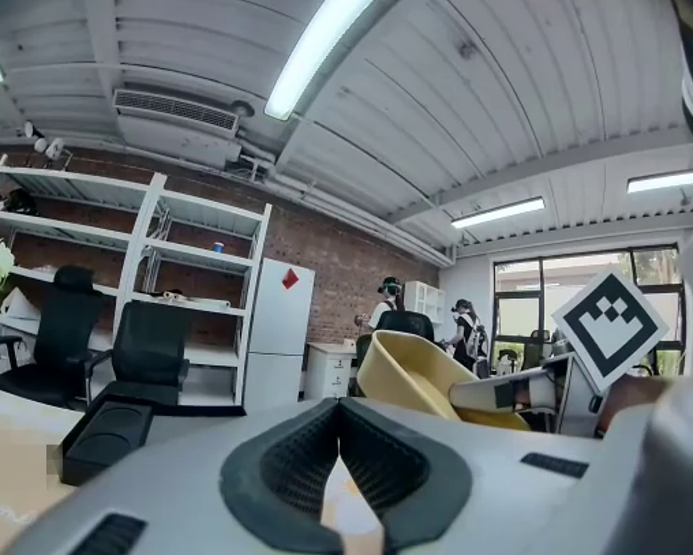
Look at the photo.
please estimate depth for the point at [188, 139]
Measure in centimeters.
Around 149 cm.
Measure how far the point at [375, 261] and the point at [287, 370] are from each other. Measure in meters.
Looks like 2.18 m.
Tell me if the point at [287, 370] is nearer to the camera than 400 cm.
Yes.
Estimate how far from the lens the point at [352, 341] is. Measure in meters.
Close to 2.61 m.
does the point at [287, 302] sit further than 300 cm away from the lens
No.
